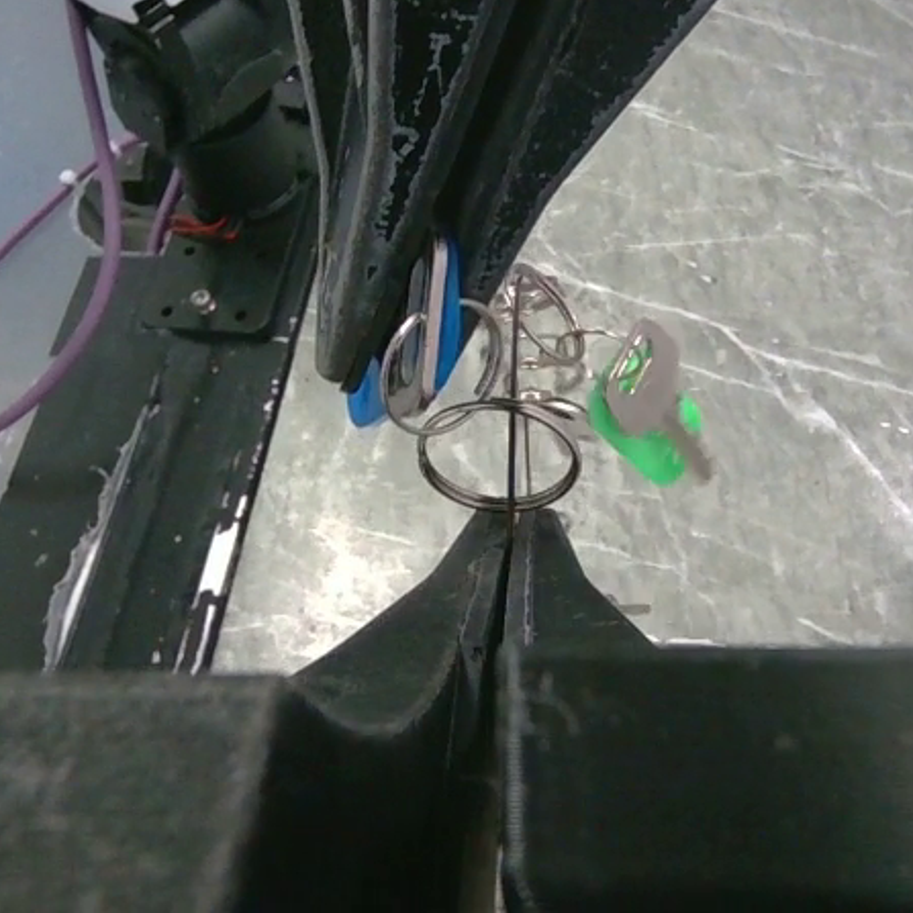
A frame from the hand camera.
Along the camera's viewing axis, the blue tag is 12.3 cm out.
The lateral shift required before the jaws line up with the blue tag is 2.0 cm to the left.
